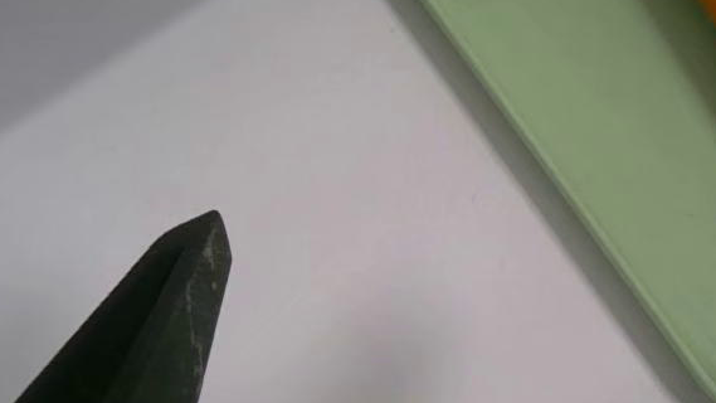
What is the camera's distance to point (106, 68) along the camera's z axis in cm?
28.0

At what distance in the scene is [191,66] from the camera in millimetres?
277

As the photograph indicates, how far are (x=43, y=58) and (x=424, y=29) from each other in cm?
12.4

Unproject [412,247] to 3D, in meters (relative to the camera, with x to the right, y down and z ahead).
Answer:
(0.017, 0.014, 0.252)

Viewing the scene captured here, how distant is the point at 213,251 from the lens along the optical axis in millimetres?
121

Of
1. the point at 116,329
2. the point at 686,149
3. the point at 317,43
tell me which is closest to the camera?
the point at 116,329

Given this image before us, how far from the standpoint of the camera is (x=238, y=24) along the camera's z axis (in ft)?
0.913

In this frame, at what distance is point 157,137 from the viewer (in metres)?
0.272

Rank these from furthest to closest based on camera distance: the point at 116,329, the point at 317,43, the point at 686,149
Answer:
1. the point at 317,43
2. the point at 686,149
3. the point at 116,329

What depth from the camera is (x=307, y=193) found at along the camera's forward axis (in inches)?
10.26

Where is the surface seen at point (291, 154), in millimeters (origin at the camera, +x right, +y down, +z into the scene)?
(-20, -14, 264)

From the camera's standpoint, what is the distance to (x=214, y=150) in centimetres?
26.8

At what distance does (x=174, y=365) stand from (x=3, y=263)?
18.7 cm

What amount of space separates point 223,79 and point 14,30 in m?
0.072

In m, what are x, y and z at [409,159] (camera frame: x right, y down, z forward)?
(0.017, -0.013, 0.259)

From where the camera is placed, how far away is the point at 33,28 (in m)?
0.287

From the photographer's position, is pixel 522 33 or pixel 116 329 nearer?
pixel 116 329

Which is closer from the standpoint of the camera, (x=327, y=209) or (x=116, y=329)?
(x=116, y=329)

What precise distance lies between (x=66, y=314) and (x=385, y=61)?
0.127 metres

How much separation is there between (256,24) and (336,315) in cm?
10.0

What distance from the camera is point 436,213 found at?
0.254m

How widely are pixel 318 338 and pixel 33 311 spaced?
0.089m

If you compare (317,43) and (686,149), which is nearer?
(686,149)
